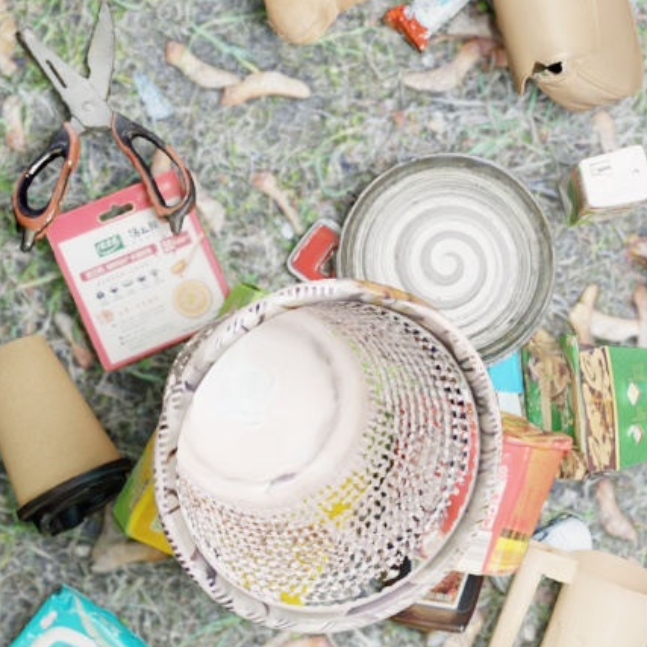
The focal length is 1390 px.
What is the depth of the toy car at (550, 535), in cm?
114.9
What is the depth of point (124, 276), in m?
1.081
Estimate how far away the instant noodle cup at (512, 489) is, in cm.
105.2
